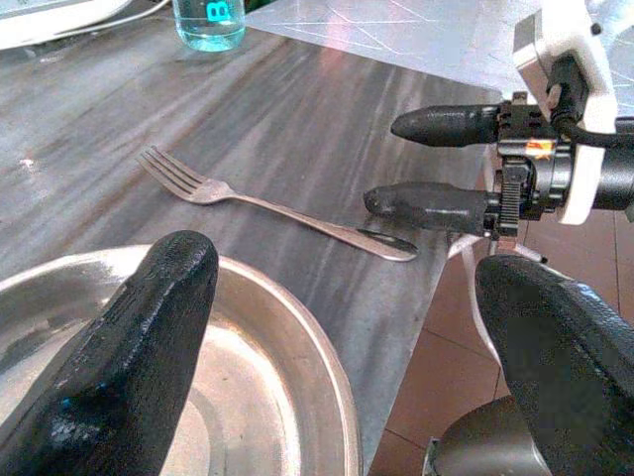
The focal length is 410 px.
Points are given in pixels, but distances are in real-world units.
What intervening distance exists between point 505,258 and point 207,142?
0.244 m

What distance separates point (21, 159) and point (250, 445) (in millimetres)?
243

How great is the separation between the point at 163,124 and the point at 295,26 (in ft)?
0.843

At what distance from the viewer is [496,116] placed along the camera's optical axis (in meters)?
0.247

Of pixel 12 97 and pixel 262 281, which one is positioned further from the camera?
pixel 12 97

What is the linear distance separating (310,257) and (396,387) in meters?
0.081

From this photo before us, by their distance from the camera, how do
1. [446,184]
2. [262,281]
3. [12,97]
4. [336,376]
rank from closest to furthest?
[336,376]
[262,281]
[446,184]
[12,97]

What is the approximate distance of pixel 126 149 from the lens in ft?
0.912

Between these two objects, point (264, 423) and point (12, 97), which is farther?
point (12, 97)

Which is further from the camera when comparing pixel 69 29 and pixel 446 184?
pixel 69 29

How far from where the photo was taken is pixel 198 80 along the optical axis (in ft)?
1.174

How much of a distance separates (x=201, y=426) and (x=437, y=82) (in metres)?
0.361

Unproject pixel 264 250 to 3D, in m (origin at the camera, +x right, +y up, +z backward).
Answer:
(-0.032, -0.007, -0.222)

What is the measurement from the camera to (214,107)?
327mm

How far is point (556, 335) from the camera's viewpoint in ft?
0.237

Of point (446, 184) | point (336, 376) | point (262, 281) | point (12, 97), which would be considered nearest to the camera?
point (336, 376)

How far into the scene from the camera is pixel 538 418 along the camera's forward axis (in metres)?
0.077

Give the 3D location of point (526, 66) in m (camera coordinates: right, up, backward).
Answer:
(0.089, 0.074, -0.175)

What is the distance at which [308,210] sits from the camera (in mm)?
247

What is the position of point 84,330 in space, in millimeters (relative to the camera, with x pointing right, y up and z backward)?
(-40, -16, -67)

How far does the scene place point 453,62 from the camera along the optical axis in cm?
42.5

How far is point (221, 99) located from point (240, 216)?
0.146m

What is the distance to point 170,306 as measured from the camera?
2.84 inches
